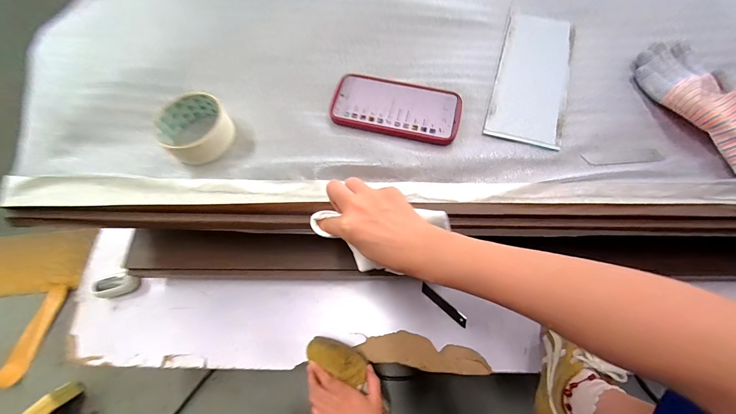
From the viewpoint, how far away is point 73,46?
18.32 inches

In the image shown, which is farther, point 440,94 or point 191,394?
point 191,394

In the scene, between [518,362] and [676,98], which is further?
[518,362]

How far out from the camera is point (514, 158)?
0.394 m

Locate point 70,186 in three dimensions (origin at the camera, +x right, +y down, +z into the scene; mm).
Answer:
(-377, -26, 395)

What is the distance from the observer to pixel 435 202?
14.77 inches

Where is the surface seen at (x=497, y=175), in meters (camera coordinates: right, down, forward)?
(0.159, -0.039, 0.385)

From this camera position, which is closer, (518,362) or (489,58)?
(489,58)

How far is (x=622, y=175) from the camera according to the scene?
0.373 m

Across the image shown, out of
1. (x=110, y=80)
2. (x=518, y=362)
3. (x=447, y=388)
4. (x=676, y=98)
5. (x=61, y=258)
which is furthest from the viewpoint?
(x=61, y=258)

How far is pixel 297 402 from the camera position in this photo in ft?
2.101

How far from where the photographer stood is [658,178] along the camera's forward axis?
370mm

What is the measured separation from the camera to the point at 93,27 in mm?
493

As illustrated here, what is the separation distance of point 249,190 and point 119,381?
2.185 ft

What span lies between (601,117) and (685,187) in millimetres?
123

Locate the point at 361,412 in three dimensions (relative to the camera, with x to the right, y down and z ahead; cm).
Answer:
(-0.9, 30.6, 46.3)

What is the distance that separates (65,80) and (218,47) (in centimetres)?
20.4

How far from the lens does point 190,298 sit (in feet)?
1.920

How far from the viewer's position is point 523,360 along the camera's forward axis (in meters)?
0.528

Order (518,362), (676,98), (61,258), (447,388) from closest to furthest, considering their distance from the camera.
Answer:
1. (676,98)
2. (518,362)
3. (447,388)
4. (61,258)

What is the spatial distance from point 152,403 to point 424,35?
0.912 meters

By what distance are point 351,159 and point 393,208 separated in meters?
0.108
